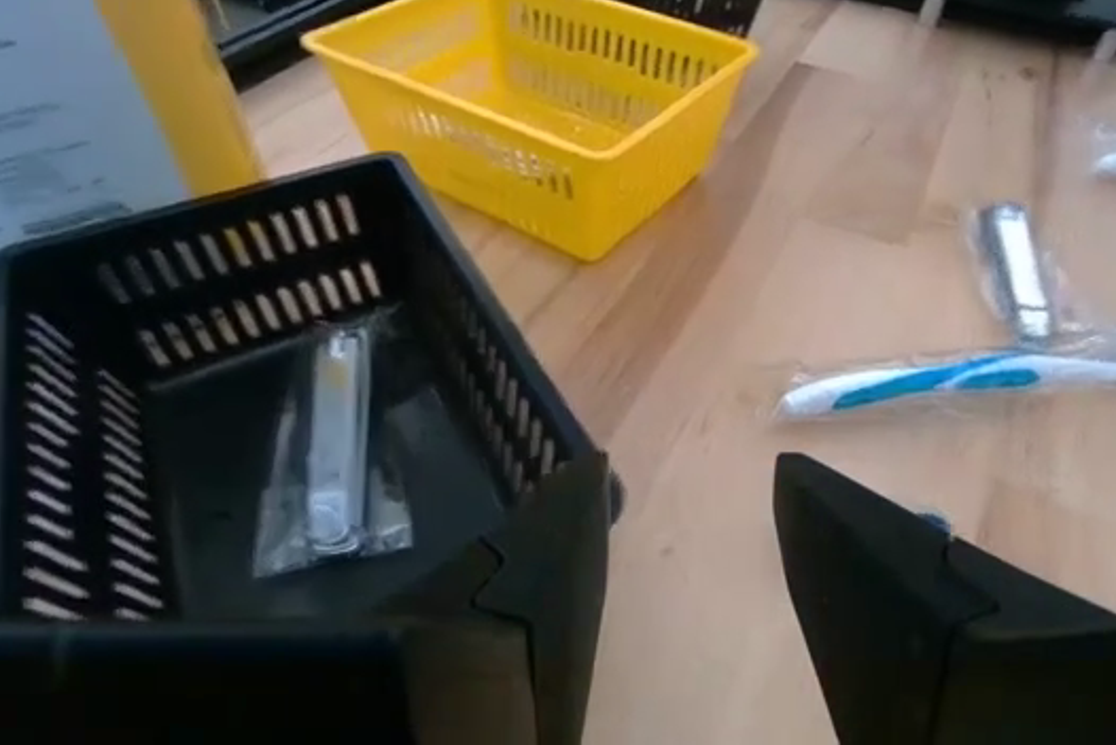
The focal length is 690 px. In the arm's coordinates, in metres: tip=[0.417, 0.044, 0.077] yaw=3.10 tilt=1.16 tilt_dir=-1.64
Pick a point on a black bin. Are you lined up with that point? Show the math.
Black bin: at (183, 364)
Spot straight below the gripper: (654, 691)
Error right in the picture ≈ -0.151 m
Error up in the picture ≈ 0.093 m
Picture right, in the arm's axes = (cos(yaw), sin(yaw)) = (cos(3.10), sin(3.10)) = (-0.999, 0.042)
Picture up, in the arm's axes = (-sin(yaw), cos(yaw)) = (-0.042, -0.999)
Move = error right * picture right + error up * picture up = -0.151 * (-0.999, 0.042) + 0.093 * (-0.042, -0.999) = (0.147, -0.099) m
Target = tip + move = (0.417, 0.044) + (0.147, -0.099) = (0.564, -0.055) m
Length of the move = sqrt(0.147^2 + (-0.099)^2) = 0.177 m
Lined up (within 0.02 m)? 0.177 >= 0.02, so no
